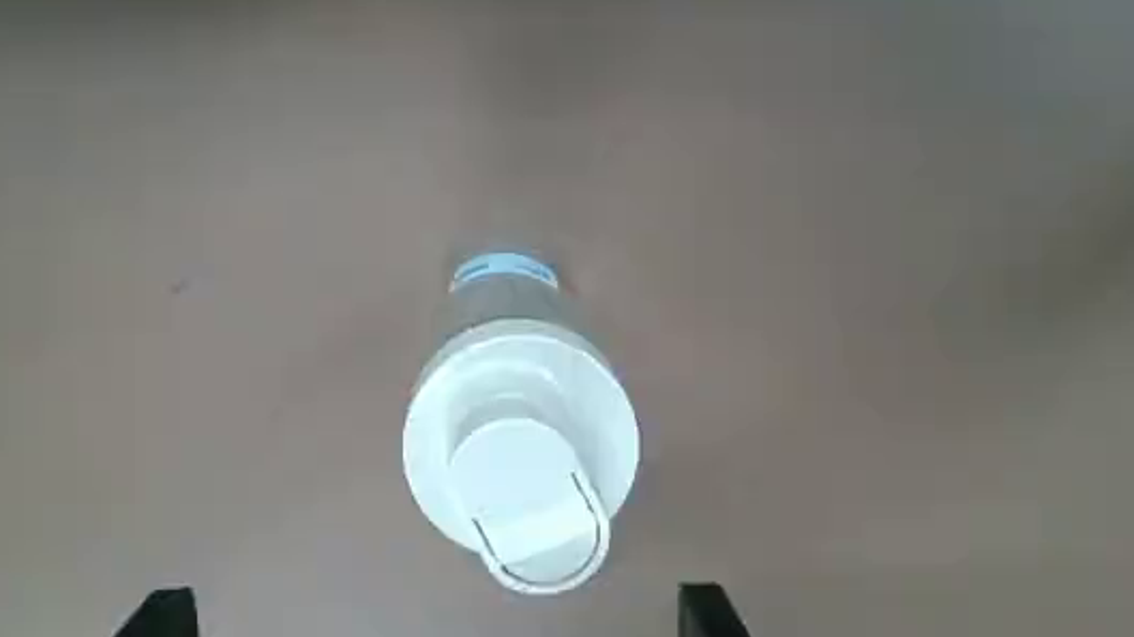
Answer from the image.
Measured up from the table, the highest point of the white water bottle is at 0.258 meters.
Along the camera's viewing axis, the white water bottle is 0.172 meters out.
